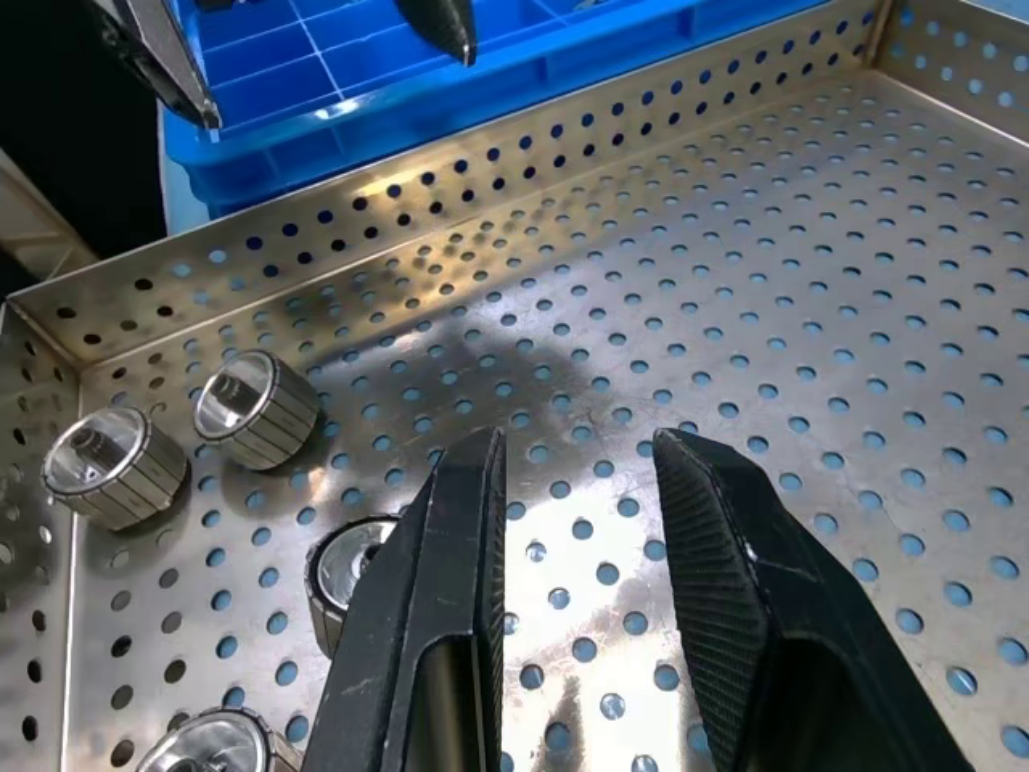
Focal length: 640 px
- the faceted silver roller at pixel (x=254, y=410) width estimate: 0.035 m.
